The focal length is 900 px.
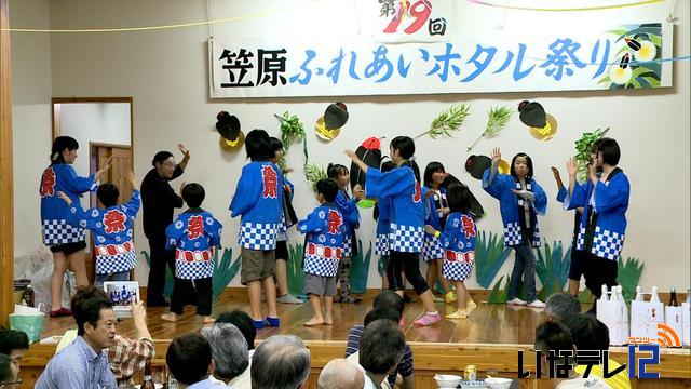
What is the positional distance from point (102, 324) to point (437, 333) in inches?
116

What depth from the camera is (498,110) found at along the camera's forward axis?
8.27 metres

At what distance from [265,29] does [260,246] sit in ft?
9.69

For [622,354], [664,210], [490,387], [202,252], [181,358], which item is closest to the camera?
[181,358]

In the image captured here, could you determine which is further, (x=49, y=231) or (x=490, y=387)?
(x=49, y=231)

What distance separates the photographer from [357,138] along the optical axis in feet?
28.0

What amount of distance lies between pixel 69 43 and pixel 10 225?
316 centimetres

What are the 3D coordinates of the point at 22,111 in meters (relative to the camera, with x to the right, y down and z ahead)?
(-3.05, -0.78, 8.47)

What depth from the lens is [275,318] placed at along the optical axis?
258 inches

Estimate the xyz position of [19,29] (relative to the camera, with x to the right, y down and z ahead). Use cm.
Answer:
(-295, -149, 813)

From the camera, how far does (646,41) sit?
7.88 m

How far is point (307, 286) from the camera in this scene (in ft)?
21.6

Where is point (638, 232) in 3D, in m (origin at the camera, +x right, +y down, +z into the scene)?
(2.64, 0.34, 8.07)

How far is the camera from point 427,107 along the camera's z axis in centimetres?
842

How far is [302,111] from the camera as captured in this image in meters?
8.62

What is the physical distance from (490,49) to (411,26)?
758mm

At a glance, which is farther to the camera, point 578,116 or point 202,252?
point 578,116

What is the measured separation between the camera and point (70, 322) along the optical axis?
6867 millimetres

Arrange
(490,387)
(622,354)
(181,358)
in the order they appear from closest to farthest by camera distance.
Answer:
(181,358) → (490,387) → (622,354)

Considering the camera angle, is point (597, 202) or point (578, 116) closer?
point (597, 202)

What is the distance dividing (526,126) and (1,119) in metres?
4.52

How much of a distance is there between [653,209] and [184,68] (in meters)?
4.60

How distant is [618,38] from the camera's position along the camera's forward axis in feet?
26.0
